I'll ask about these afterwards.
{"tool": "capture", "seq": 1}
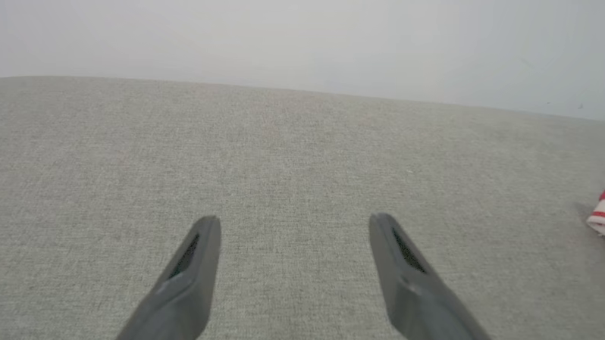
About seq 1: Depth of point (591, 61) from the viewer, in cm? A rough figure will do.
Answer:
63
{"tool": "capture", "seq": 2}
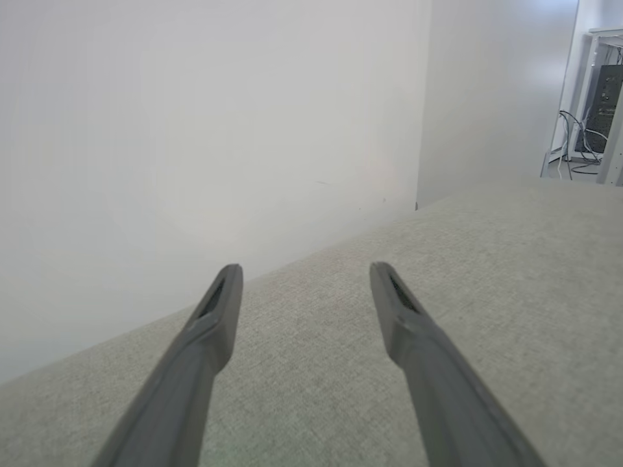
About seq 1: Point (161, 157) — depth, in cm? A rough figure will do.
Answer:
27
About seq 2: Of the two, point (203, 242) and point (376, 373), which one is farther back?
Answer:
point (203, 242)
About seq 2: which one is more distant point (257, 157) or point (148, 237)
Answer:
point (257, 157)
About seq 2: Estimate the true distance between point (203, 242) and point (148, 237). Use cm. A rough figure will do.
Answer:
6
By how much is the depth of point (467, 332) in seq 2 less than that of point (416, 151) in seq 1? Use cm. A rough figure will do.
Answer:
13
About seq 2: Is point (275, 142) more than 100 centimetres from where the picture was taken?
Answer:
No.
